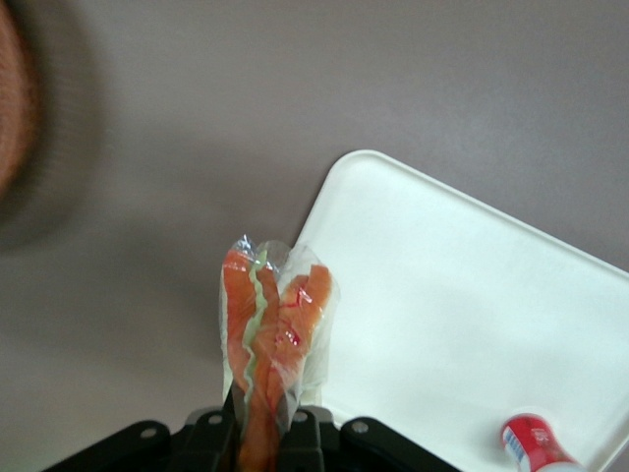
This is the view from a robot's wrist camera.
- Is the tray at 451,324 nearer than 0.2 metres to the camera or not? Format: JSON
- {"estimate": false}
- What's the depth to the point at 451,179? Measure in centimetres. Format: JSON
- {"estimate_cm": 33.5}
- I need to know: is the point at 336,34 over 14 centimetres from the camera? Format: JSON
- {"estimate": true}
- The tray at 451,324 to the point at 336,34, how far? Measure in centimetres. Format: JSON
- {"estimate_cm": 27.9}
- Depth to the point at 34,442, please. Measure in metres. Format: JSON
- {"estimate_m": 0.431}
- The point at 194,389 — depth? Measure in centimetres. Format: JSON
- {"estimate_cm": 40.1}
